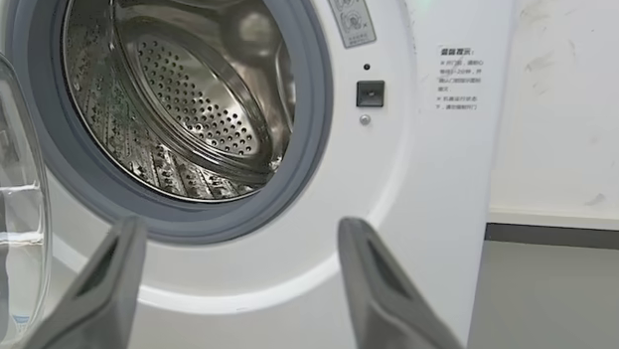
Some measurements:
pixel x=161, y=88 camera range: 87 centimeters.
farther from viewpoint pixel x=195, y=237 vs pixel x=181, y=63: Pixel x=181, y=63.
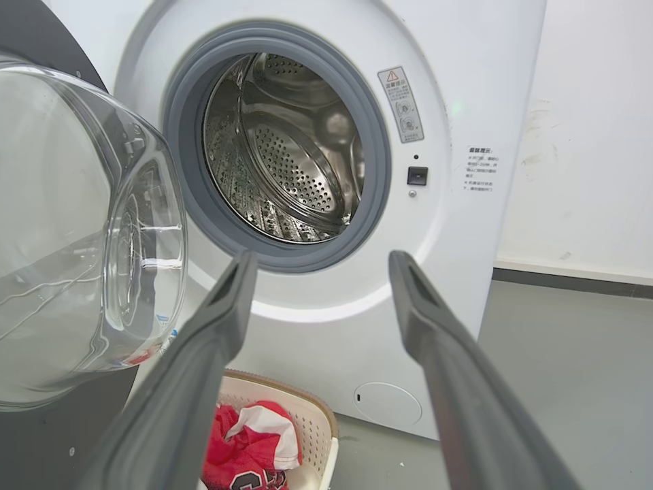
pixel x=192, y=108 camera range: 48 centimeters.
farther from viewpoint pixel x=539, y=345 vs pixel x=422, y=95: Pixel x=539, y=345.
